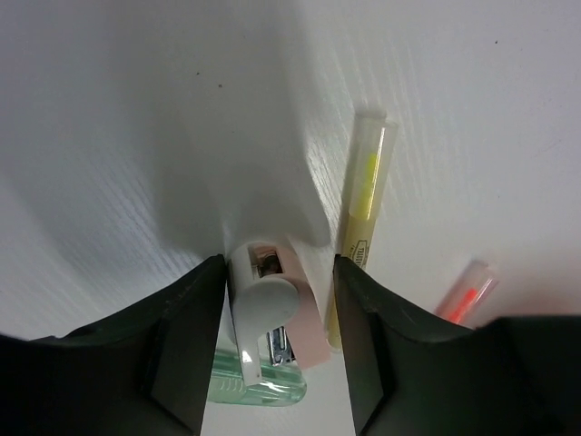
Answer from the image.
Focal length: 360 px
<question>If the red-orange core located at (464, 304) were nudged slightly to the right from the camera's view, would the red-orange core located at (464, 304) and the slim tan stick located at (363, 218) end up further apart or closer together?
[A] closer together [B] further apart</question>
<answer>B</answer>
<question>Of the slim tan stick located at (363, 218) and the red-orange core located at (464, 304), how many sit further right in the photo than the red-orange core located at (464, 304): one or none?
[A] one [B] none</question>
<answer>B</answer>
